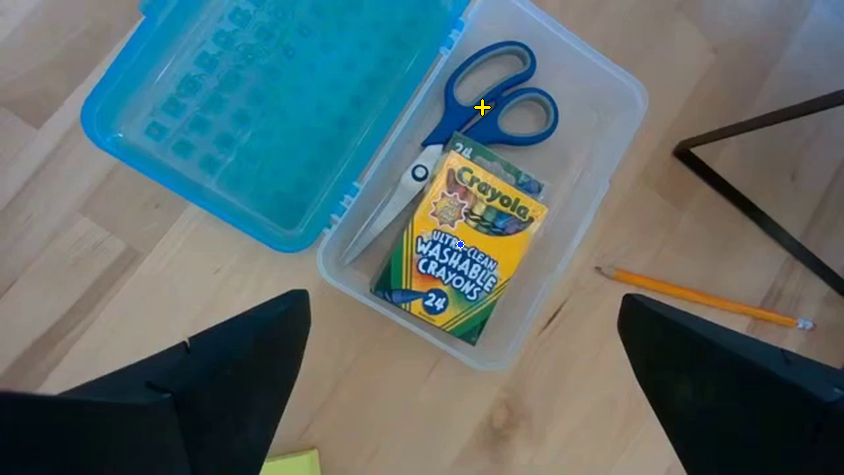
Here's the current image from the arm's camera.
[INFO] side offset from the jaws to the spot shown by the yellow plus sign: right 27 millimeters
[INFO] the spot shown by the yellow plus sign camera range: 290 millimeters
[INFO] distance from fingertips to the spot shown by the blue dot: 148 millimeters
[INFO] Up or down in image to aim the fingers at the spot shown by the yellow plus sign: up
